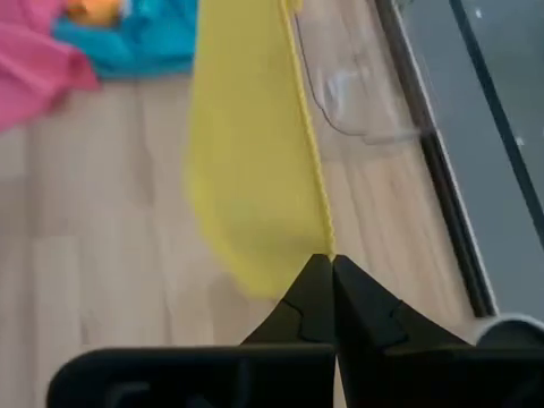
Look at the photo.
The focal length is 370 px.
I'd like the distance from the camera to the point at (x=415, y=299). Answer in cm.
47.3 cm.
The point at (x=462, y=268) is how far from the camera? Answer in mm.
494 mm.
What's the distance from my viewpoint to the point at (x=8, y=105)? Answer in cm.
46.0 cm.
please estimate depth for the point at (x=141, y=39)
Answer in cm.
49.4 cm.
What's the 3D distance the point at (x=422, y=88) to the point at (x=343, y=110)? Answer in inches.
5.7 in.
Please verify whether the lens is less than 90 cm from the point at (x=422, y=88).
Yes.
